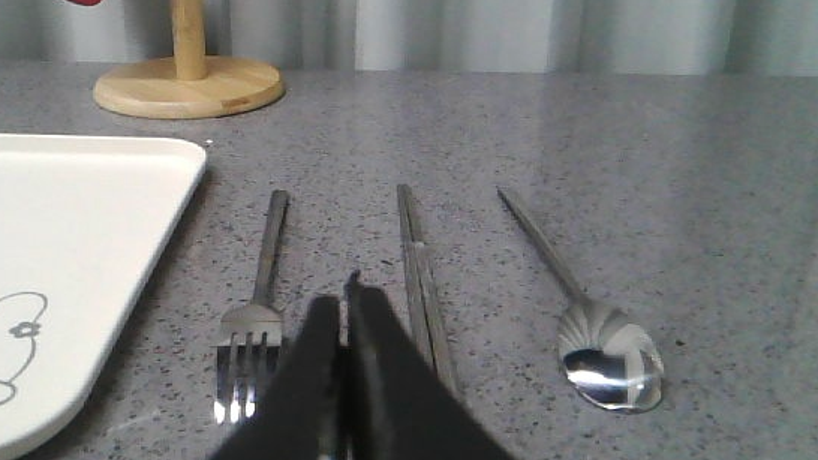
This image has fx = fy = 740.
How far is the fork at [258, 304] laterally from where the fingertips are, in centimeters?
3.6 centimeters left

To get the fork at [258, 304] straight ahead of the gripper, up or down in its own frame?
down

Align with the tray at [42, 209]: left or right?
left

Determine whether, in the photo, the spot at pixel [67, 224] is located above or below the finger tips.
above

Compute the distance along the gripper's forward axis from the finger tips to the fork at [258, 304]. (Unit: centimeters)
16.2 centimeters

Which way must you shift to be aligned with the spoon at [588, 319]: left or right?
right

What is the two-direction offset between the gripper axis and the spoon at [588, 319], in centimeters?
9.7 centimeters right; 9.9 centimeters down

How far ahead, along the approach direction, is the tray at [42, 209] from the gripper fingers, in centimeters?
25.8 centimeters

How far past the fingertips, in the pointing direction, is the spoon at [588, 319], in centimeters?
15.6 centimeters

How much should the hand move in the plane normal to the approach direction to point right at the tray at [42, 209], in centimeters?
16.0 centimeters left; 10.0 centimeters down

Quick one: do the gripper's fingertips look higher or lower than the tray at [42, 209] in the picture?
lower

